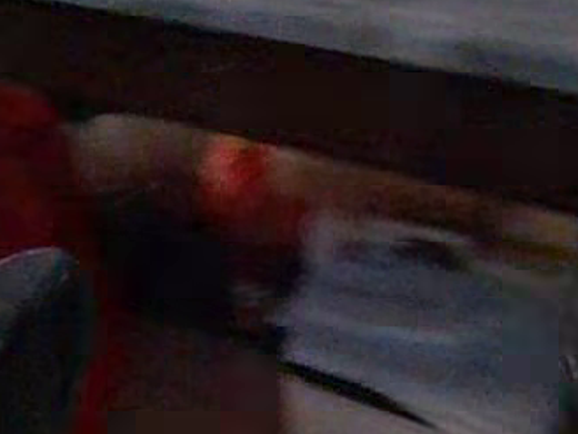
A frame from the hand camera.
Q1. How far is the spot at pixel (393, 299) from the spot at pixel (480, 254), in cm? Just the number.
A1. 14.3

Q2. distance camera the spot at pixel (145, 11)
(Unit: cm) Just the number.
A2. 39.3

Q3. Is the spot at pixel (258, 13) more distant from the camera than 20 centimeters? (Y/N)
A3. Y.

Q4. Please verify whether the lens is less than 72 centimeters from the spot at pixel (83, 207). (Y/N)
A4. N.

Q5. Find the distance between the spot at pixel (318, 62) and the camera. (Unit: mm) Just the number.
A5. 374

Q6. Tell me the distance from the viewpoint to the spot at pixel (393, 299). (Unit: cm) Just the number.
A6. 87.7

